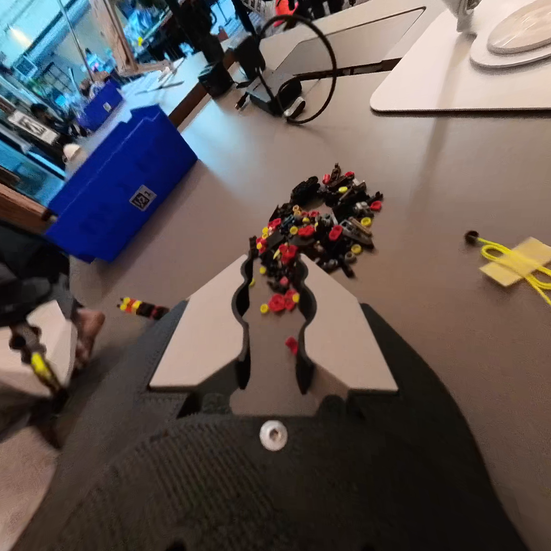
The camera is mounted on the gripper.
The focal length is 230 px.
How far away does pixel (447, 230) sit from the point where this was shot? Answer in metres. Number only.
0.162
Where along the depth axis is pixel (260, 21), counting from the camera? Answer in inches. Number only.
104.9
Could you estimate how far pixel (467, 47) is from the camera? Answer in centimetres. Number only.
22.4
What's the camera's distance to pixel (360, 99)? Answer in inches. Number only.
11.0
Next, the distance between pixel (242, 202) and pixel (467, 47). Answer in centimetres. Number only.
27.4
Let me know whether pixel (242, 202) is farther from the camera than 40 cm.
No.
